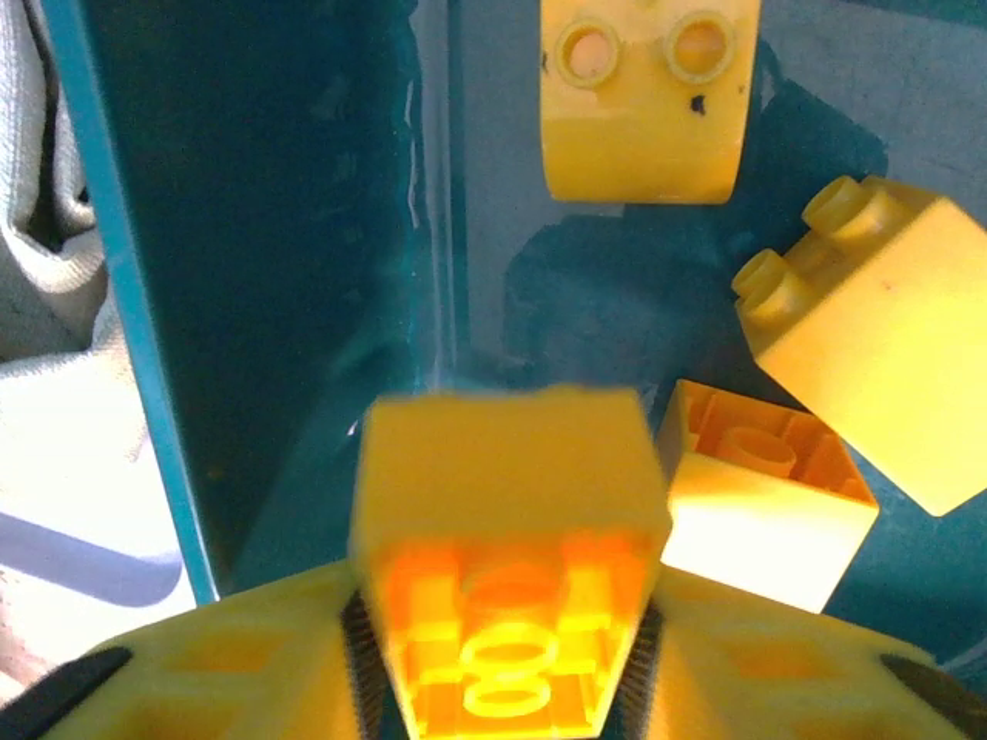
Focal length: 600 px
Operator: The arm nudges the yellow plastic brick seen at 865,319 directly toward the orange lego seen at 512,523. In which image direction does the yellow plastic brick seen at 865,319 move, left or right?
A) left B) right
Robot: A
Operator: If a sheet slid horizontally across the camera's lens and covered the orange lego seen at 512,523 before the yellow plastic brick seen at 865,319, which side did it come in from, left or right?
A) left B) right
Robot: A
